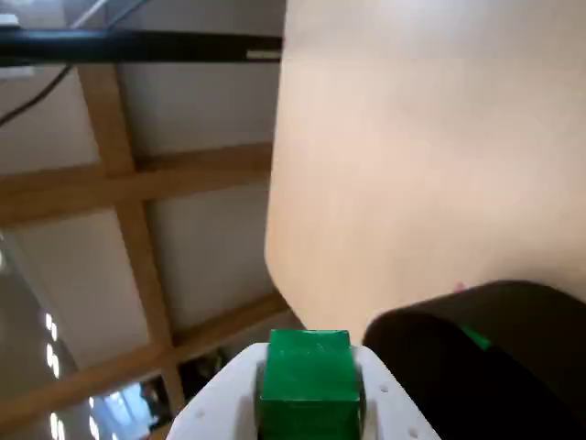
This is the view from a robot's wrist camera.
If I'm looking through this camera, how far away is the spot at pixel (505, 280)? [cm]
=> Around 20.0 cm.
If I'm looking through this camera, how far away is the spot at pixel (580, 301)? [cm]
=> Around 17.1 cm.
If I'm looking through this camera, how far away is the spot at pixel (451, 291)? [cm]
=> Around 23.7 cm.
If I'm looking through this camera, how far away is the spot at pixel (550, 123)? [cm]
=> Around 16.6 cm.
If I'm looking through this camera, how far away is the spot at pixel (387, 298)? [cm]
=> Around 29.6 cm.
